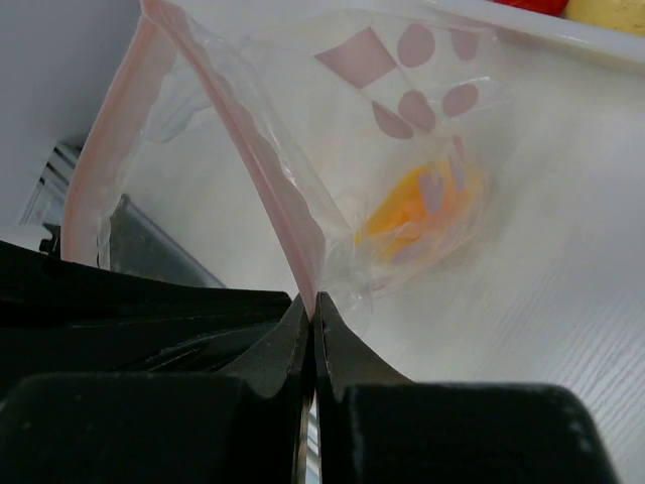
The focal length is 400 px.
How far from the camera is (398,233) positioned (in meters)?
0.356

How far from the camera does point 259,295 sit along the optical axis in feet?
0.477

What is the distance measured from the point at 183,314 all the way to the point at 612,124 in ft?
1.209

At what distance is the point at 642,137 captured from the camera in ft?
1.032

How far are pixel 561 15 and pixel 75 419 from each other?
0.396 metres

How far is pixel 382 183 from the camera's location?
1.212ft

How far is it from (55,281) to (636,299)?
381 mm

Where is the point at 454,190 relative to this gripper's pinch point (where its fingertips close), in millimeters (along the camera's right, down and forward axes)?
(119, -69, 197)

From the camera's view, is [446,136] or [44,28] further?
[44,28]

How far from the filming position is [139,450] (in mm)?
30

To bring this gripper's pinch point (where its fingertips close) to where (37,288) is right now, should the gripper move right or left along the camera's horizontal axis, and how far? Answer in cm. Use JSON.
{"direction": "left", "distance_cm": 7.3}

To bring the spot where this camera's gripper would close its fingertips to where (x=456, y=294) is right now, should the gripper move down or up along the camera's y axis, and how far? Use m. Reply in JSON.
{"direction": "down", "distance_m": 0.026}

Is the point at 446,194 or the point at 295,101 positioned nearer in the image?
the point at 446,194

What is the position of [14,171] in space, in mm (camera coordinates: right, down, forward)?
(-512, -122, 649)

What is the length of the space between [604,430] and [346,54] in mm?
409

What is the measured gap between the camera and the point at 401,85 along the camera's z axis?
374 mm

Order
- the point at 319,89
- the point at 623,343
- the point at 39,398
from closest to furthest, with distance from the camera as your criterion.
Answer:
1. the point at 39,398
2. the point at 623,343
3. the point at 319,89

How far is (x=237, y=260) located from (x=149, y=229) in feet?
0.532

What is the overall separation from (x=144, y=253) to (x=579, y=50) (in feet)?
1.756

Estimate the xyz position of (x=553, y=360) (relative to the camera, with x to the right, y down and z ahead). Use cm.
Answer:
(19.6, 9.7, 33.1)

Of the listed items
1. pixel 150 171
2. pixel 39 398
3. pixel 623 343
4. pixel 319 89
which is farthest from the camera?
pixel 150 171

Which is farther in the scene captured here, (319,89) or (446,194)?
(319,89)

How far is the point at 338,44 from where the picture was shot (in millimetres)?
416

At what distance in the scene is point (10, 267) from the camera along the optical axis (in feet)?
0.341

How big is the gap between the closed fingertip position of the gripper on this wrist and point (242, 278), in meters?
0.344

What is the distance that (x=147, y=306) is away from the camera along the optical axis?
12.1 cm

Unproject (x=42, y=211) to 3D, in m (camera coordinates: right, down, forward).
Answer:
(-0.481, -0.059, 0.672)
